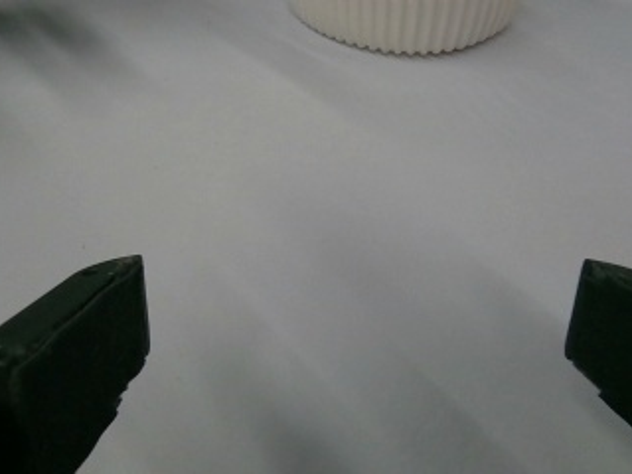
### what is distance of the spot at pixel (247, 26) to the camera
~10.7 inches.

### What's the z-distance of the spot at pixel (506, 214) from the camera?
~6.5 inches.

### Work out how far the spot at pixel (330, 277) is from the camera's viewpoint.
~6.0 inches.

### From where this photo was taken, how far away is the spot at pixel (478, 257)?
~6.0 inches.

### Which lies at a shorter distance from the camera: the spot at pixel (437, 417) or the spot at pixel (188, 311)?
The spot at pixel (437, 417).

### Estimate the camera's range to the spot at pixel (474, 362).
~5.1 inches.

